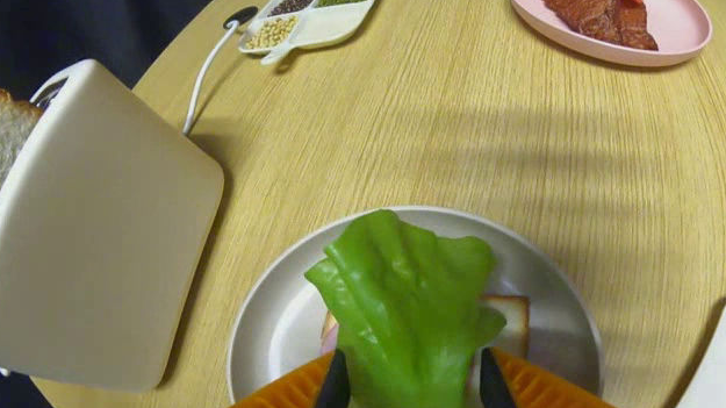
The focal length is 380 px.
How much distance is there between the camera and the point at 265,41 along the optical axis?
0.380 metres

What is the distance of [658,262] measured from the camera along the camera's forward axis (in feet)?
0.569

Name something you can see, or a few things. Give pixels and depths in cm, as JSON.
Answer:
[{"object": "crinkly green lettuce leaf", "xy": [407, 316], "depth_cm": 13.7}, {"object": "pale wooden round table", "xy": [471, 119], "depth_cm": 26.5}, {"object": "round white plate", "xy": [267, 328], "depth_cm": 21.5}, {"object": "cream-coloured toaster", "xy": [93, 235], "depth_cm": 17.9}]

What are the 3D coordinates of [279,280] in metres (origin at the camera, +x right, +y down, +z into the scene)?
(-0.050, 0.052, 0.219)

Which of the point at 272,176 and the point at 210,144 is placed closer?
the point at 272,176

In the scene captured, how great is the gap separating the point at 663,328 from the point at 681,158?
13.4cm

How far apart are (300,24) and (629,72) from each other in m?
0.331

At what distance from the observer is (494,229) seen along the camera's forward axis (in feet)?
0.625

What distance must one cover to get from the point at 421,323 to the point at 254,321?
0.119 meters

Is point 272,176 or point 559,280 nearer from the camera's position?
point 559,280

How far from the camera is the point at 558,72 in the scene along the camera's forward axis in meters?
0.261

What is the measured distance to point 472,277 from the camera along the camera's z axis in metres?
0.151

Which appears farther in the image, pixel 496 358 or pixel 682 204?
pixel 682 204

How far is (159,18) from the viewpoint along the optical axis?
2.326ft

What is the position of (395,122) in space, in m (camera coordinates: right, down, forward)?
(0.024, -0.071, 0.284)

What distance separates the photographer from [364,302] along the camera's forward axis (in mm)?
138

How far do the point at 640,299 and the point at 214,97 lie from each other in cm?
43.2

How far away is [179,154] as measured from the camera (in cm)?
24.0
